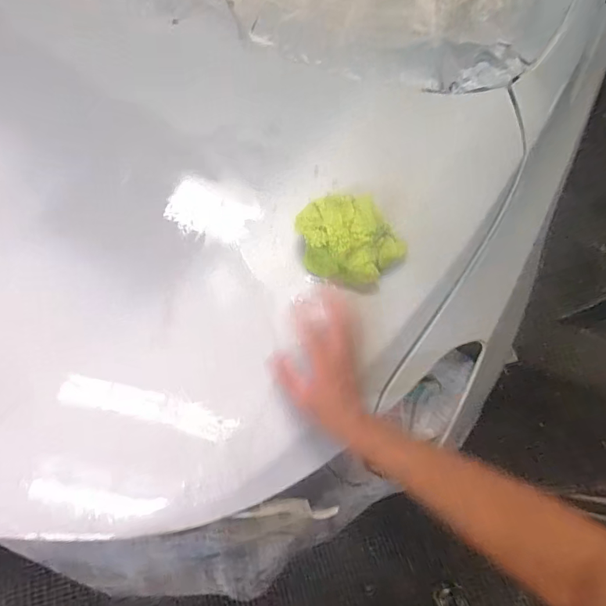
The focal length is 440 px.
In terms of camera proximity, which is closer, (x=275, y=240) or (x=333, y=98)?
(x=275, y=240)

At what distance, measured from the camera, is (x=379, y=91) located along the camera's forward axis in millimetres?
672

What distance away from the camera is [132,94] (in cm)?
66.8

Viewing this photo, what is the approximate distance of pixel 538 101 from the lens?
656mm

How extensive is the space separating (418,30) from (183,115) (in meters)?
0.36

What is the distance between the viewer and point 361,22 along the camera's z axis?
0.68 metres

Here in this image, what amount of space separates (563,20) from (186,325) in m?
0.71

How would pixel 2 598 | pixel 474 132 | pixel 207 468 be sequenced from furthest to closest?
pixel 2 598
pixel 474 132
pixel 207 468

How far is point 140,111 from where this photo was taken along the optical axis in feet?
2.16

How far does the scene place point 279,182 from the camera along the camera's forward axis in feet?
2.07

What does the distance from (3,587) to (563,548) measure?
139.0 centimetres

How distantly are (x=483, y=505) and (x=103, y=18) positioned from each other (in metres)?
0.86

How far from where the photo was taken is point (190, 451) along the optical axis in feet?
1.86

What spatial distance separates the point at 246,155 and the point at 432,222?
28.1 cm

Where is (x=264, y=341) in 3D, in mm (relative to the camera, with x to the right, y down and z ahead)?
(-50, 50, 565)

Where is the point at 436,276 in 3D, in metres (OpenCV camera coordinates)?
(0.178, -0.036, 0.594)

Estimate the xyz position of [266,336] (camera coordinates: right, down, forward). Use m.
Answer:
(-0.047, 0.043, 0.567)

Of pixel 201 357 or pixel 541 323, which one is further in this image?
pixel 541 323

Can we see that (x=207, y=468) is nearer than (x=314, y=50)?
Yes

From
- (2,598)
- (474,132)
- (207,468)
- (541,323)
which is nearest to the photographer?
(207,468)

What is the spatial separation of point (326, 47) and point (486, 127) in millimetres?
275

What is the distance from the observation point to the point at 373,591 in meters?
1.18

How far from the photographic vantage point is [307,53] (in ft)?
2.29
